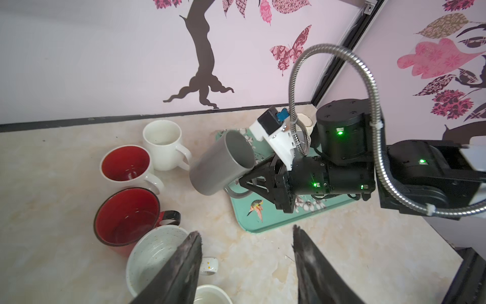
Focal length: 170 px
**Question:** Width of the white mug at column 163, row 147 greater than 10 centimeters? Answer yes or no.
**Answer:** No.

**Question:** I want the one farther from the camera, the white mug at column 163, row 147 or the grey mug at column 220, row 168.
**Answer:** white mug

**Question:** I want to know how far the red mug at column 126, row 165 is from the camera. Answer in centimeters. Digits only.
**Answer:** 36.4

